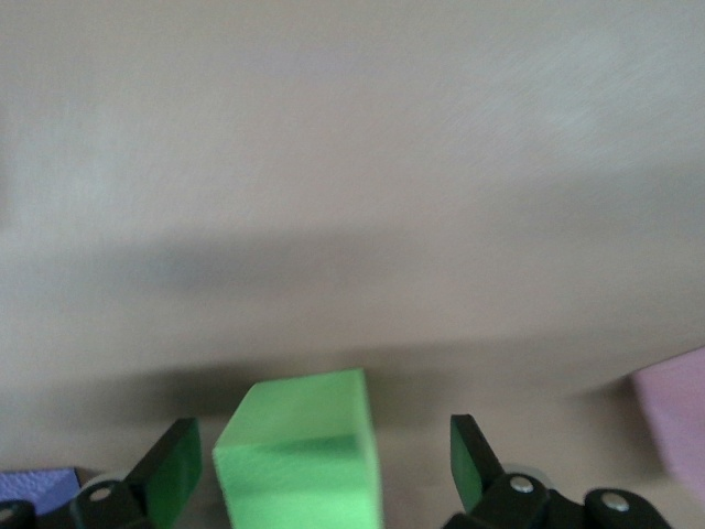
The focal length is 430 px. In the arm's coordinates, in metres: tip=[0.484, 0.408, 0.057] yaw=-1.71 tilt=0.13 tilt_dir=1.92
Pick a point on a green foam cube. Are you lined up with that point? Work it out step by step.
Green foam cube: pixel (301, 463)
Spot straight below the gripper: (330, 412)
Gap right in the picture ≈ -0.010 m
Gap up in the picture ≈ -0.016 m
Picture right, in the arm's axes = (cos(yaw), sin(yaw)) = (cos(-1.71), sin(-1.71)) = (-0.139, -0.990)
Picture up, in the arm's axes = (-sin(yaw), cos(yaw)) = (0.990, -0.139)
Move = gap right × picture right + gap up × picture up = -0.010 × (-0.139, -0.990) + (-0.016) × (0.990, -0.139) = (-0.014, 0.012) m
Target = tip + move = (0.484, 0.408) + (-0.014, 0.012) = (0.470, 0.420) m
Distance to move = √((-0.014)² + 0.012²) = 0.018 m
Lined up (within 0.02 m)? 0.018 < 0.02, so yes
